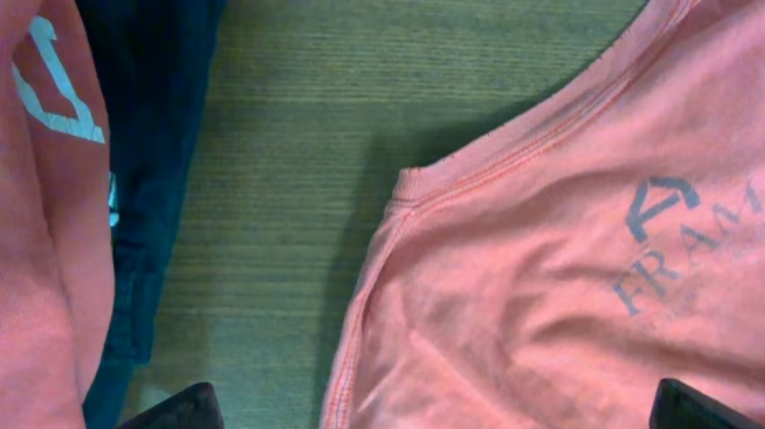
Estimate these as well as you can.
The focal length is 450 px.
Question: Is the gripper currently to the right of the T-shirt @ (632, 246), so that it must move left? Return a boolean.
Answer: False

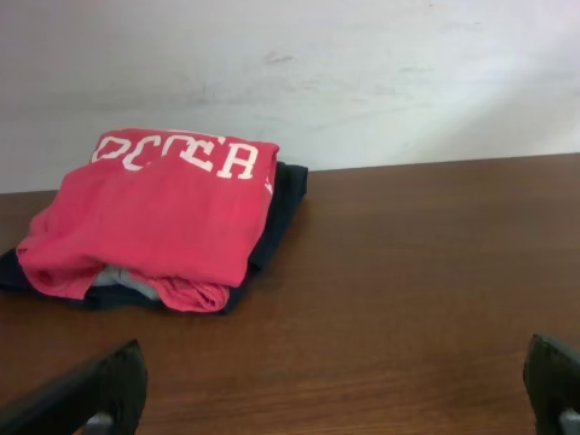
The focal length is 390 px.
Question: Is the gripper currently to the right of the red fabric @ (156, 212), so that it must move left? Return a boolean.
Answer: True

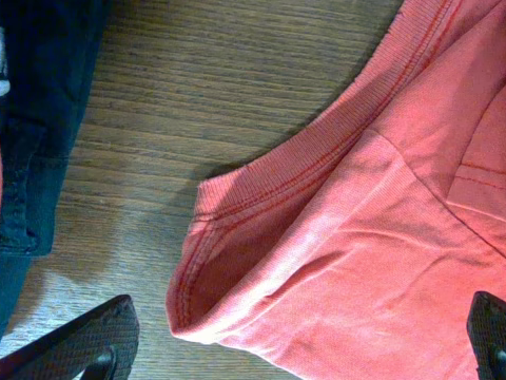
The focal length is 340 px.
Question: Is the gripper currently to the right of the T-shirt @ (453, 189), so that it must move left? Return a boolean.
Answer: False

